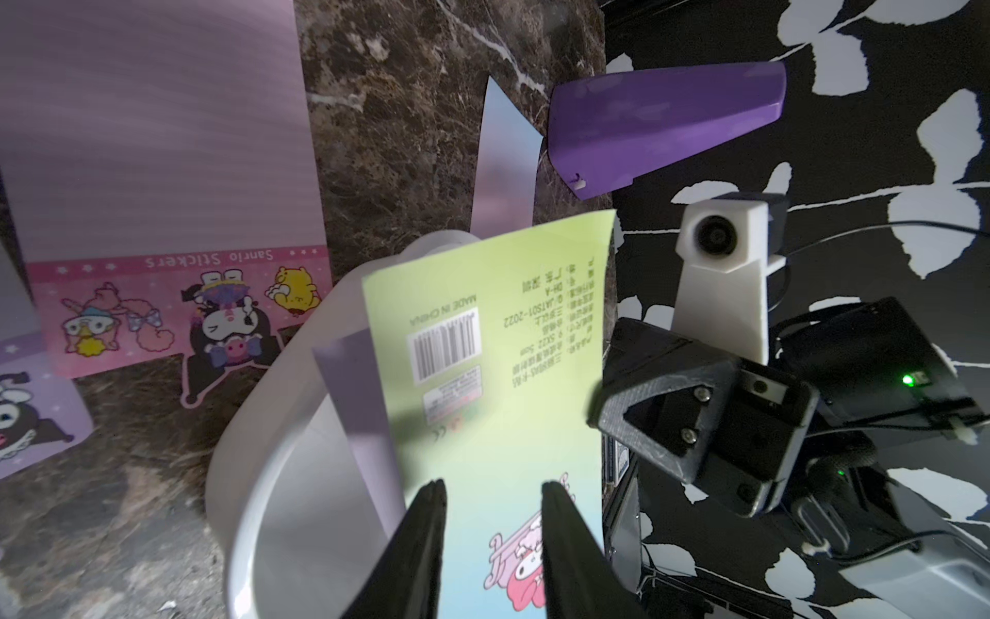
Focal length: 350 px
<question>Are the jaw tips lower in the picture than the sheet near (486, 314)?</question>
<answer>Yes</answer>
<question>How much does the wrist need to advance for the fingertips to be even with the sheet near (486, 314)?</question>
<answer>About 0.030 m</answer>
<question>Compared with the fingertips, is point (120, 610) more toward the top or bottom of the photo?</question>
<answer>Bottom</answer>
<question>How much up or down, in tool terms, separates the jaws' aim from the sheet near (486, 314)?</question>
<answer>Up: 0.037 m</answer>
